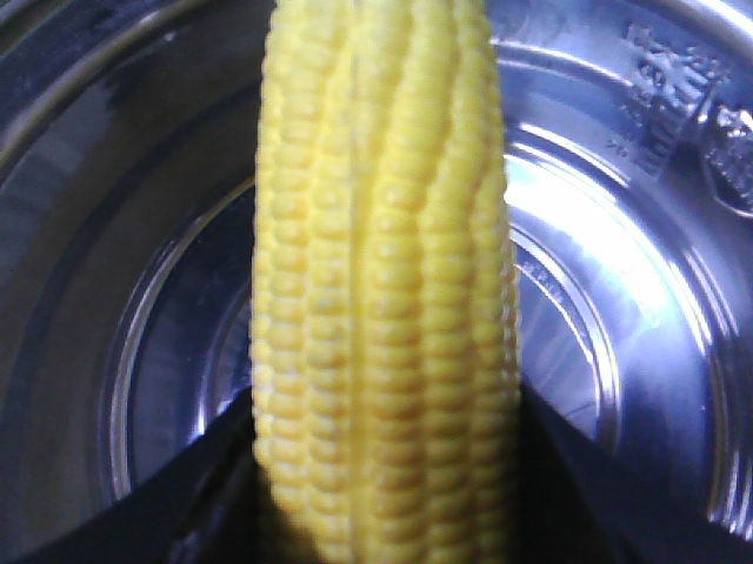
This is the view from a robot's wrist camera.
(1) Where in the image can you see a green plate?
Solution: I can't see the green plate here.
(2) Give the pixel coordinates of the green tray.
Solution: I can't find the green tray in this picture.
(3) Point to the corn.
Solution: (382, 293)
